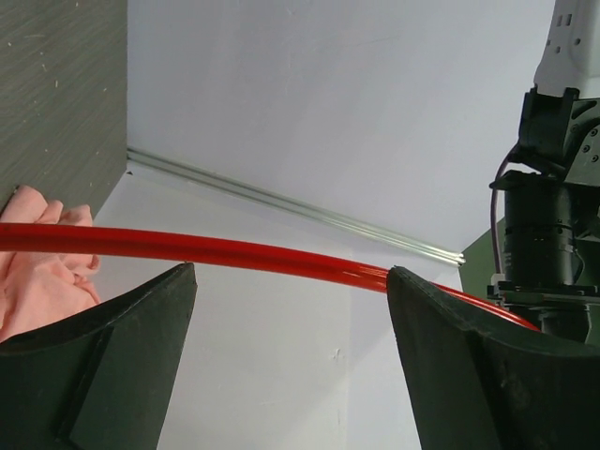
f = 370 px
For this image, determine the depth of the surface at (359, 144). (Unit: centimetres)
82.7 cm
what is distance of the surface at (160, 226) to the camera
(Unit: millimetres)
824 mm
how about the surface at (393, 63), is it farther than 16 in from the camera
yes
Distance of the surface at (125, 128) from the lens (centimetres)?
77.5 cm
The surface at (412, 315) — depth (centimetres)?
11.8 cm
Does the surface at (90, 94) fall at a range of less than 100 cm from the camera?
yes
